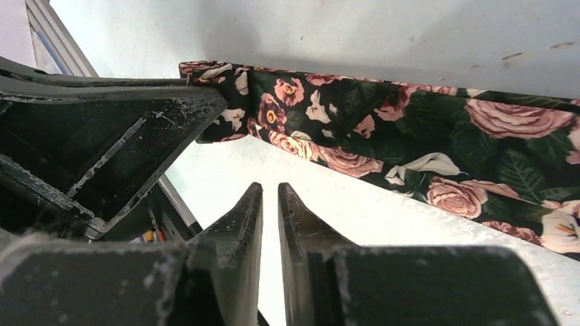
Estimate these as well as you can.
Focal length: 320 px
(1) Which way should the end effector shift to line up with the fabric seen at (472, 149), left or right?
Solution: right
